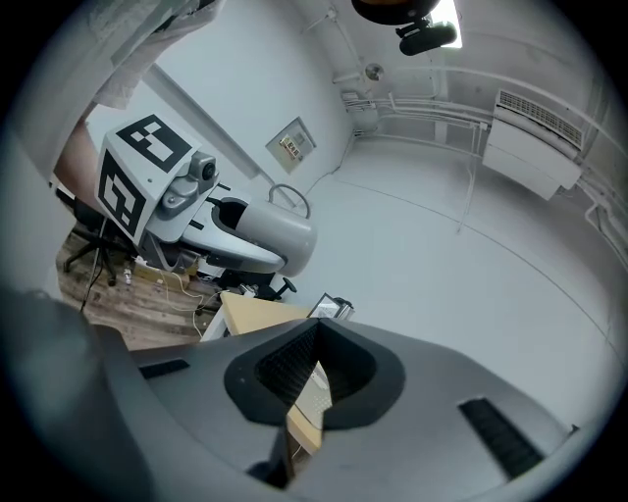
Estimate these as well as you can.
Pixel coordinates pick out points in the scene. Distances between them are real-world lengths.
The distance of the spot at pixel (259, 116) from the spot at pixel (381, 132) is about 156 cm.
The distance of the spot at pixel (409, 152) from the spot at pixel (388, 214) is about 96 cm.
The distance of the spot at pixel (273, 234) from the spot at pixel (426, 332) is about 125 cm.
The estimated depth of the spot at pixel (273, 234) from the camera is 16 cm.
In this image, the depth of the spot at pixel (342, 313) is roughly 92 cm.
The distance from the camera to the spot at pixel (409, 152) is 145 cm.
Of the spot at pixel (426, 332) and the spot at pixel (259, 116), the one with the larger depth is the spot at pixel (259, 116).
